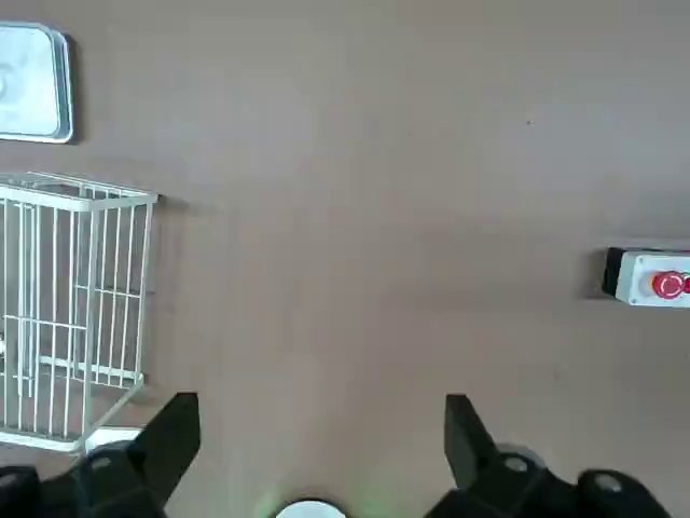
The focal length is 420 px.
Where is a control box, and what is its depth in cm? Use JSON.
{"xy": [647, 276], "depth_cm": 56.3}
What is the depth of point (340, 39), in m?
0.570
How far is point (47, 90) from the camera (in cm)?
57.8
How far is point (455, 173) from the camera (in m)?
0.605
